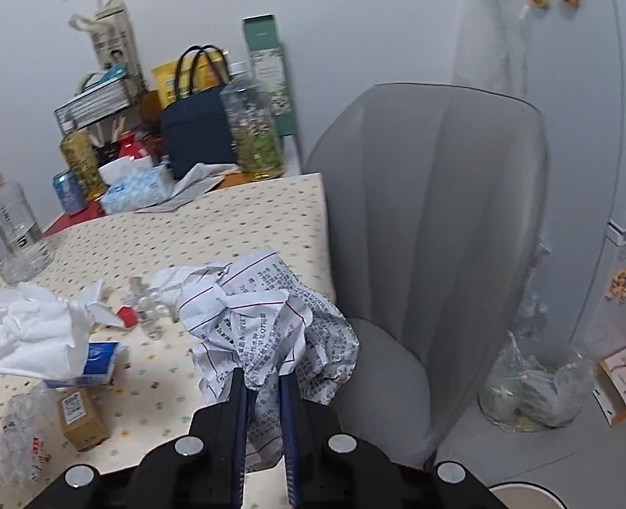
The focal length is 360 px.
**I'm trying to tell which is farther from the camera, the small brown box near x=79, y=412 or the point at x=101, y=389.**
The point at x=101, y=389.

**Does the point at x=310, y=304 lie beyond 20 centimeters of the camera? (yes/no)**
No

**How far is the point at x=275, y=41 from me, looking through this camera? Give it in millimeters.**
Its depth is about 840 millimeters.

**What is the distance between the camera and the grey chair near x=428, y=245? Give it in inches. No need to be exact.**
Maybe 22 inches.

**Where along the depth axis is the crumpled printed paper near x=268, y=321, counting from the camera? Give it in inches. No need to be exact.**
Maybe 4 inches.

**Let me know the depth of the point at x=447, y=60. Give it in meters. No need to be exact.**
Estimated at 0.94 meters.

